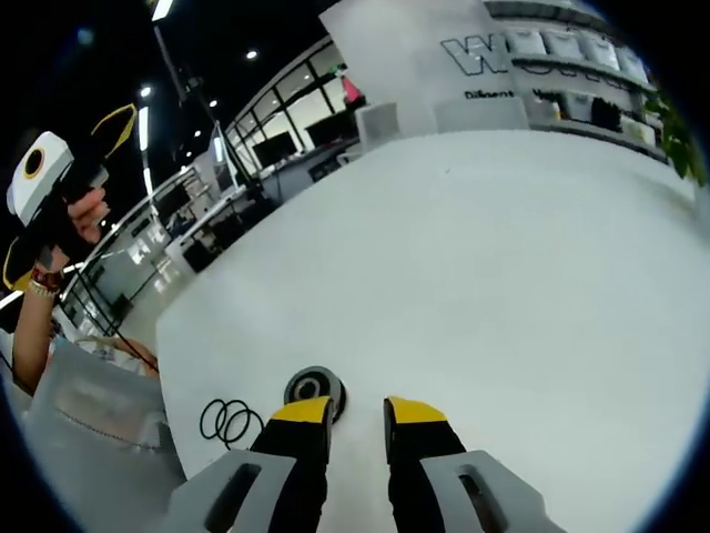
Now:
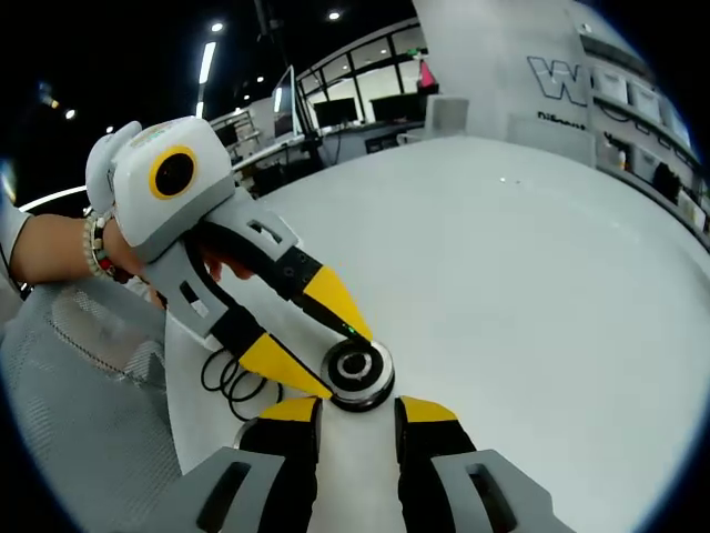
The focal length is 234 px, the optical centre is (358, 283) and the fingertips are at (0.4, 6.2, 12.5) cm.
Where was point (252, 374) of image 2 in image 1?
[239, 416]
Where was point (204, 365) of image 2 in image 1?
[201, 417]
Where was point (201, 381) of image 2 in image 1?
[200, 432]
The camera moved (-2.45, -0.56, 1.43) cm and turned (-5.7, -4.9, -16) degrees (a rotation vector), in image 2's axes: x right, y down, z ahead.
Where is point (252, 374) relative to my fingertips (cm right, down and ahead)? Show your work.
In image 1: (239, 416)
Lens distortion: too large to triangulate
Depth by eye ~ 15.1 cm
Right of the camera ~ -7.8 cm
Down from the camera ~ 6.7 cm
From the fingertips = (right, down, depth) - fingertips = (-7.8, 6.7, 15.1) - (0.4, 6.2, 12.5) = (-8.2, 0.5, 2.6) cm
Would closing now pinch that exact spot? no
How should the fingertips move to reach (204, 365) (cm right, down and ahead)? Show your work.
In image 1: (201, 417)
Lens distortion: too large to triangulate
Depth by eye ~ 16.1 cm
Right of the camera ~ -13.2 cm
Down from the camera ~ 7.1 cm
From the fingertips = (right, down, depth) - fingertips = (-13.2, 7.1, 16.1) - (0.4, 6.2, 12.5) = (-13.6, 0.9, 3.6) cm
Would closing now pinch that exact spot? no
